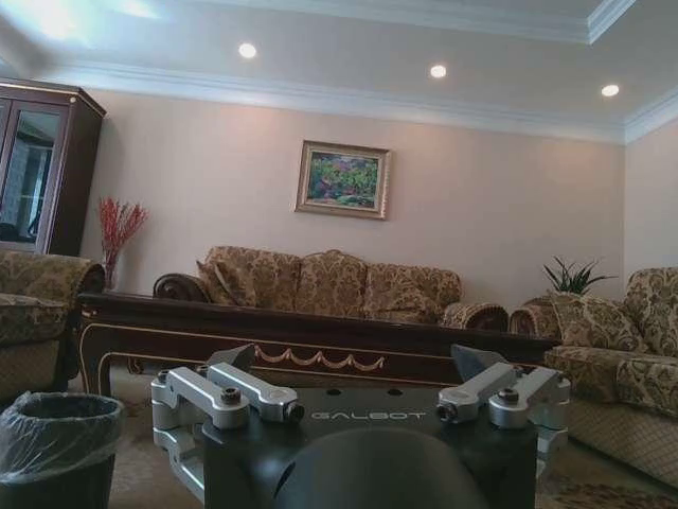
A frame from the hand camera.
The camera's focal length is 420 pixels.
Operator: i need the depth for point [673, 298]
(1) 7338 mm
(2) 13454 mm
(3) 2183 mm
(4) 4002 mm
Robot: (3)
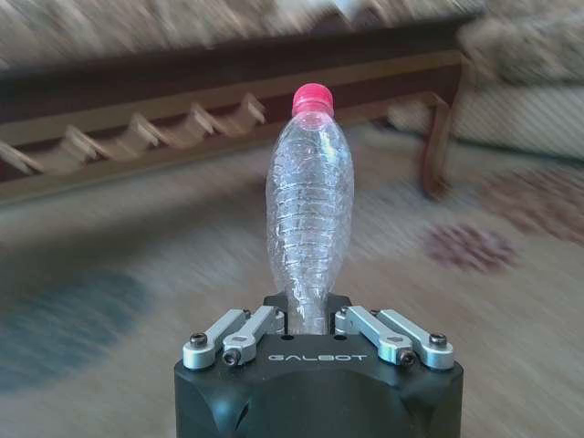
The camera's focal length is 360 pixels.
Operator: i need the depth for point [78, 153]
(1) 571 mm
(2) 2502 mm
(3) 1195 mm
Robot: (1)
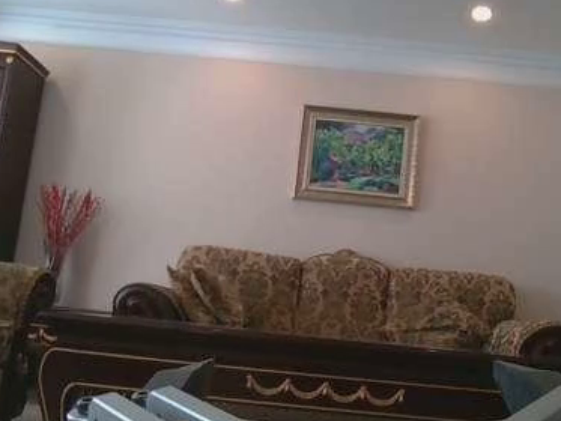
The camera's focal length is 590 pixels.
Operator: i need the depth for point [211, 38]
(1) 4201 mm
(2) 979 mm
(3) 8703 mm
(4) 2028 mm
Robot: (1)
